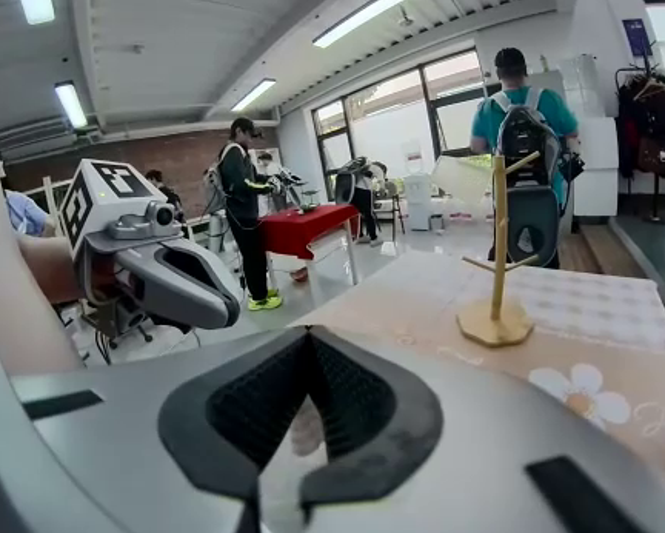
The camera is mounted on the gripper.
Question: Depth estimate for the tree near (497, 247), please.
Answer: Maybe 40.2 cm.

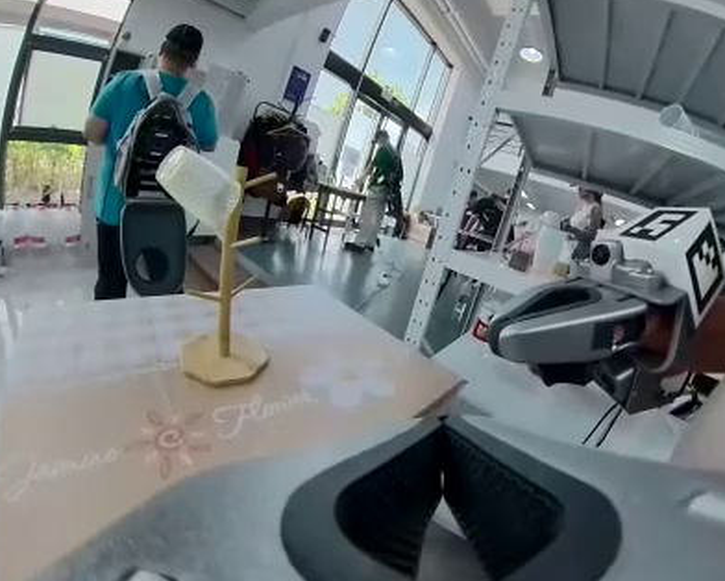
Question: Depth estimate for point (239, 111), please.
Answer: Maybe 304.7 cm.

